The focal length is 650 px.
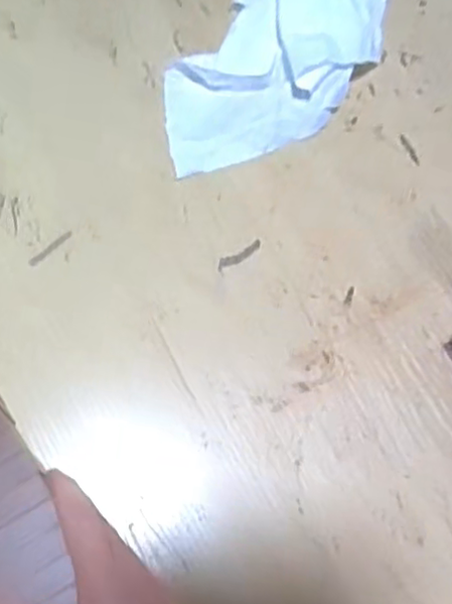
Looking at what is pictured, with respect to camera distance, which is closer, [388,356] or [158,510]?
[158,510]

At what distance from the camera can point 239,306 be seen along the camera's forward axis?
456 millimetres

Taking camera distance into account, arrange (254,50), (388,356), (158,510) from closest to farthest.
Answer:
(158,510)
(388,356)
(254,50)

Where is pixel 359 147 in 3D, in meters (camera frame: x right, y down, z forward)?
(0.087, -0.100, 0.512)

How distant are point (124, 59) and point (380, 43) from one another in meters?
0.178

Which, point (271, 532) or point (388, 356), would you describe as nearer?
point (271, 532)

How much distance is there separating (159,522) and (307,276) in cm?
19.3

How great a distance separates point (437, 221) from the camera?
0.503 m

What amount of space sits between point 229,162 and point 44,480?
0.855ft

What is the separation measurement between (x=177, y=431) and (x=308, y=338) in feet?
0.352

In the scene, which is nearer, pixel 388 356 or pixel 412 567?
pixel 412 567

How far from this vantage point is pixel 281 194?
49.1 centimetres

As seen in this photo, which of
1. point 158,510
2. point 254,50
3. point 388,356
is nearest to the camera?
point 158,510

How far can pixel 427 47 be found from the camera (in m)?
0.549

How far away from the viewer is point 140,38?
51.7cm

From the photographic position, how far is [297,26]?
1.659 ft

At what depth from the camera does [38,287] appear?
0.439 m

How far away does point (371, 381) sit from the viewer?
452 millimetres

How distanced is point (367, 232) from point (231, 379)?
14.1 centimetres

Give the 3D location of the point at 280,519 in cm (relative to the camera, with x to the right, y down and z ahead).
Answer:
(3.5, 13.8, 40.7)

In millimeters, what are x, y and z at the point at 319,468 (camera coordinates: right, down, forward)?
(59, 108, 423)

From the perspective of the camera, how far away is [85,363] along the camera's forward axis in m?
0.421

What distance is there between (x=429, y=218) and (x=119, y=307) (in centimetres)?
22.2
